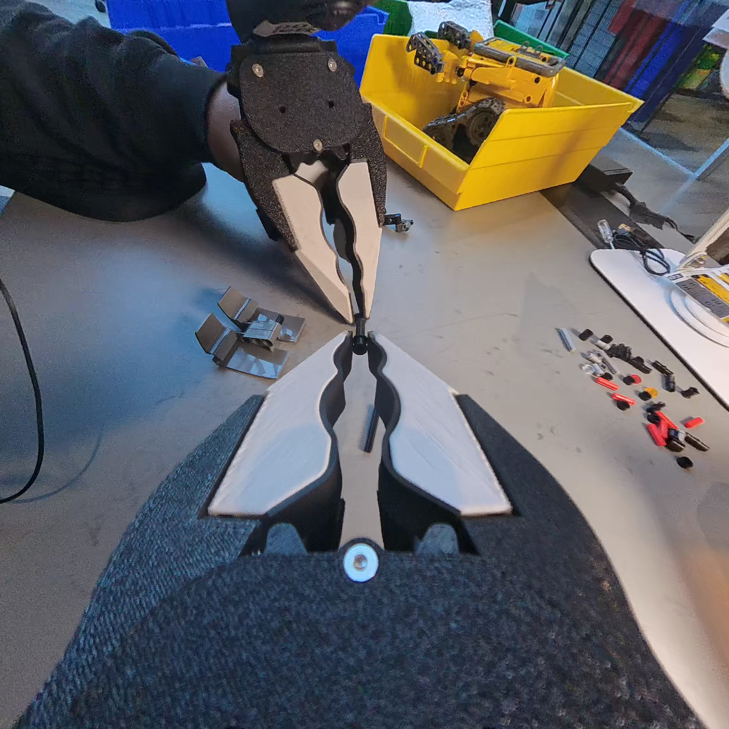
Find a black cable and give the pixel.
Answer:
(37, 394)

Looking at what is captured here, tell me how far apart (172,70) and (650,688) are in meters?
0.36

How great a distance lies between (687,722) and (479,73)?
47.5 centimetres

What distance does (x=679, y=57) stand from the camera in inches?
121.51

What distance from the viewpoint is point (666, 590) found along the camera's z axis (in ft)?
0.55

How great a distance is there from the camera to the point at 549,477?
0.07 metres

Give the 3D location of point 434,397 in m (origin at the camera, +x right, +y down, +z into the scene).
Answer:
(0.021, 0.010, 0.094)

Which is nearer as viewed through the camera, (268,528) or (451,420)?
(268,528)

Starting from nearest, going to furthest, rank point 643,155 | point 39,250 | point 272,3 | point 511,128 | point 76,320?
point 272,3
point 76,320
point 39,250
point 511,128
point 643,155

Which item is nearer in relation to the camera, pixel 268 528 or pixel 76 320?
pixel 268 528

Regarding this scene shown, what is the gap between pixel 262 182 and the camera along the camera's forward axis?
0.595ft

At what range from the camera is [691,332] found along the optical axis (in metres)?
0.30

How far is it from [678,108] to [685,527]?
6.22m

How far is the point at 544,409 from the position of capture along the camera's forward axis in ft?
0.73

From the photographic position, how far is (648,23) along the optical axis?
3.18 meters

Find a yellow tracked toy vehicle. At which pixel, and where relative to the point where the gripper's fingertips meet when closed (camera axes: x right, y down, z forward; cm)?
(493,79), offset (14.0, -29.5, 17.9)

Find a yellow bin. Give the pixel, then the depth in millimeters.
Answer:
[513, 158], 336 millimeters

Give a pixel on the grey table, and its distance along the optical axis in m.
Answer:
(473, 315), 0.267 m

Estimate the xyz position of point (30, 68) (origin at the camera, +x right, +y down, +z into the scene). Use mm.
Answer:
(-236, -209, 216)

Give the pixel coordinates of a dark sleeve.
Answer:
[79,118]

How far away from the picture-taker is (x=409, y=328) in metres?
0.25

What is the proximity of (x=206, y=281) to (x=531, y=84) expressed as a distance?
39.8 centimetres
